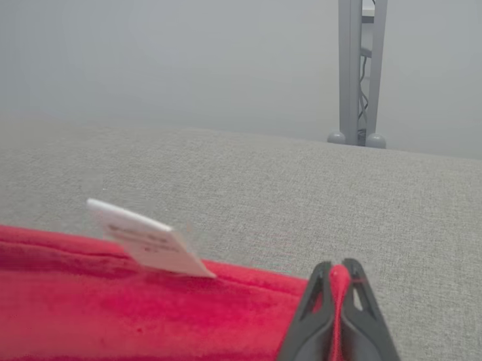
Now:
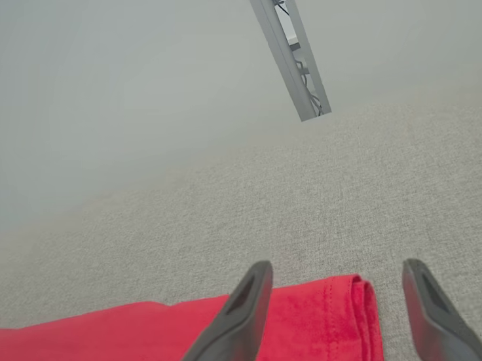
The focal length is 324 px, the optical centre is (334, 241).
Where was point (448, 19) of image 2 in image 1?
out of view
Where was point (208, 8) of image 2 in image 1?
out of view
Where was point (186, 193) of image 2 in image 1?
[165, 192]
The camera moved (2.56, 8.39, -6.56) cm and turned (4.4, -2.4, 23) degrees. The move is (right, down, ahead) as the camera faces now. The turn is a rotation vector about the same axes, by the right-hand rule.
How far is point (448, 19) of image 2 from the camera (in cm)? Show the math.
Match in image 1: out of view, so can't triangulate
Depth ≈ 57.1 cm
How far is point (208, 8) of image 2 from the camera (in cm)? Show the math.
Match in image 1: out of view, so can't triangulate
Depth ≈ 55.6 cm
